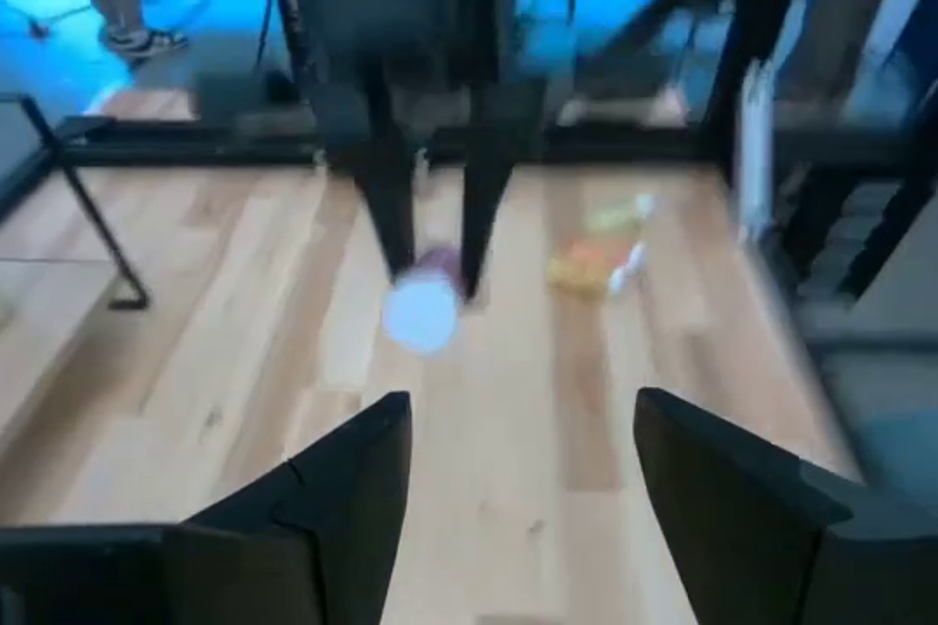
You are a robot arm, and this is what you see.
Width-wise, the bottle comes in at 0.027 m.
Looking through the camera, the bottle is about 0.202 m away.
